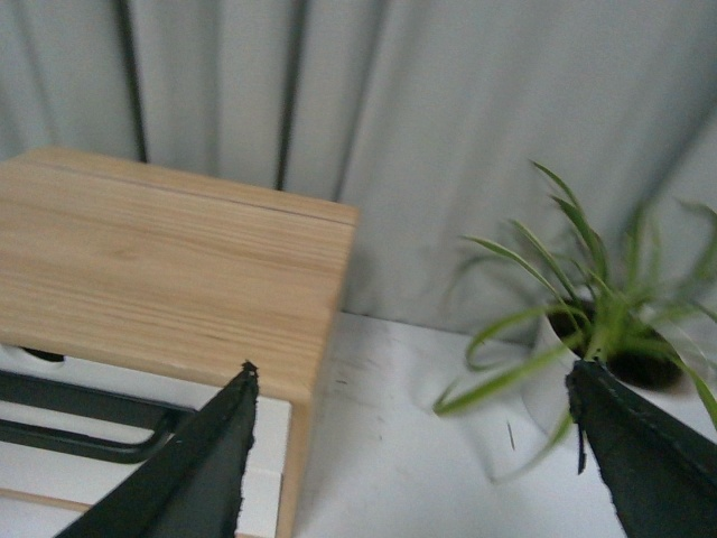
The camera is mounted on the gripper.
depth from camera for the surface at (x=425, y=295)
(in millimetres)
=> Maybe 618 millimetres.
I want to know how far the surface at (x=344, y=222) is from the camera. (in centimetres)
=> Approximately 45.0 centimetres.
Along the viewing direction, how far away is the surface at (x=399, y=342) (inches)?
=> About 24.7 inches.
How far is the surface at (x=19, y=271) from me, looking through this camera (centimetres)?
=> Estimated at 30.5 centimetres.
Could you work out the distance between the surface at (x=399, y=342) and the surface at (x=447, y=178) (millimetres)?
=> Somewhere around 240 millimetres.
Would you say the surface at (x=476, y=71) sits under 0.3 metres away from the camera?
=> No.
